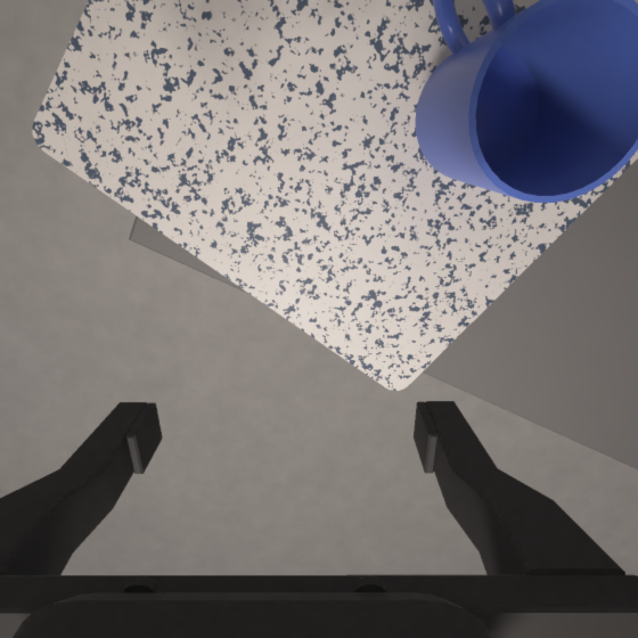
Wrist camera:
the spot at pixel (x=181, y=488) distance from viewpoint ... 157 centimetres
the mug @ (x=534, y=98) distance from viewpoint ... 25 centimetres
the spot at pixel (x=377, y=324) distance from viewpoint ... 32 centimetres
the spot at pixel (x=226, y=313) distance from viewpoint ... 128 centimetres
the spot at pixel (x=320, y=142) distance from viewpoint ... 27 centimetres
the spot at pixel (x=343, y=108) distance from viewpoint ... 26 centimetres
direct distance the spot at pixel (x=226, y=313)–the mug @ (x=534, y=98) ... 112 centimetres
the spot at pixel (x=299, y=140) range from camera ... 27 centimetres
